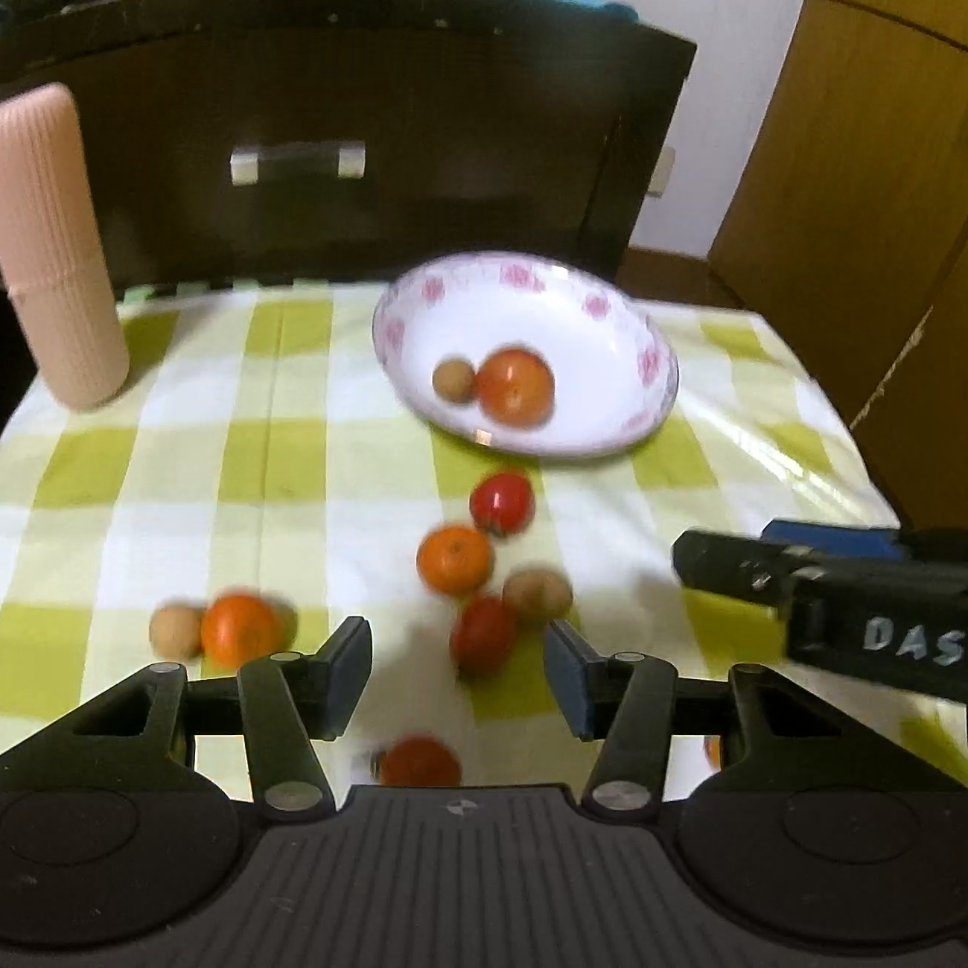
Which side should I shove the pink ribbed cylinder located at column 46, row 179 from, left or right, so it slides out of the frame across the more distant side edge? Left.
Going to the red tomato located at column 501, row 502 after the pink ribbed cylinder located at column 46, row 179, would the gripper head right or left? Right.
